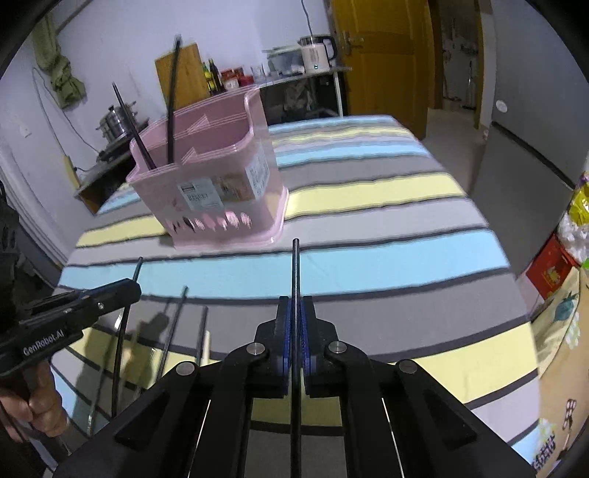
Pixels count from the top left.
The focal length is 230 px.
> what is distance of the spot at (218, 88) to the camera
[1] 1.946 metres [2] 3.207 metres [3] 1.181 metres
[3]
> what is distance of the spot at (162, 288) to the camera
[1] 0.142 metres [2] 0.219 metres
[2]
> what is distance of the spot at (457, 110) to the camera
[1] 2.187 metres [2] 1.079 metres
[1]
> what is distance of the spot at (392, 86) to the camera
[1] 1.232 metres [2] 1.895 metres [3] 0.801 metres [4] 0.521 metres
[1]
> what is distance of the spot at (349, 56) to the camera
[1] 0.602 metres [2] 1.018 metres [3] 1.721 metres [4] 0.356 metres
[2]
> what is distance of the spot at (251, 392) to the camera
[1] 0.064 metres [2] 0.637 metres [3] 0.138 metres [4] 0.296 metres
[1]
